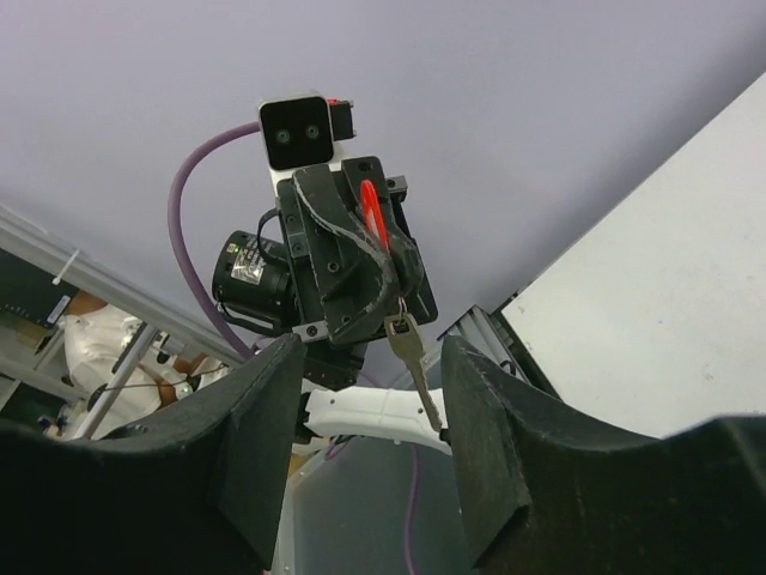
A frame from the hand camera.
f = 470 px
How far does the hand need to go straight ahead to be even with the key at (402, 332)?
It's 3.2 centimeters.
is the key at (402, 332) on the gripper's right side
yes
